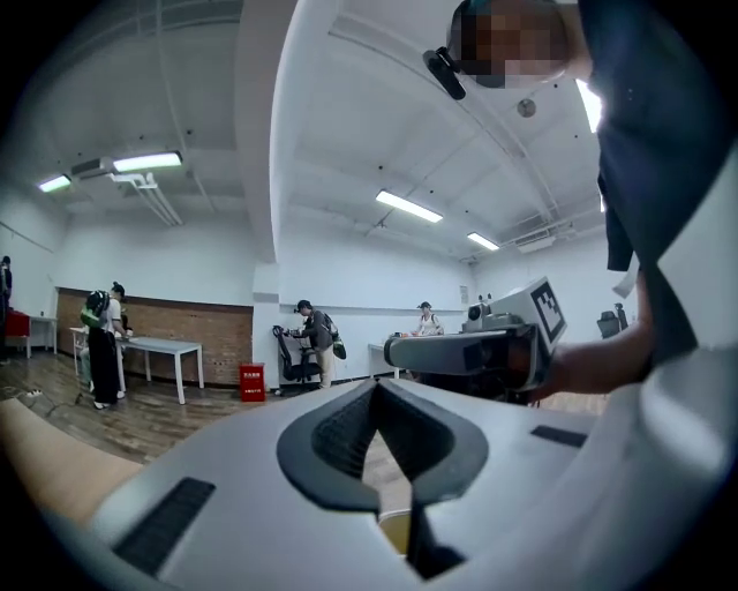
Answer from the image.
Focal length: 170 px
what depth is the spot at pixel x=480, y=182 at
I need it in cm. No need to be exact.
Roughly 251 centimeters from the viewpoint.
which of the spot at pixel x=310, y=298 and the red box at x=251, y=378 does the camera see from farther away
The spot at pixel x=310, y=298, I'd say.
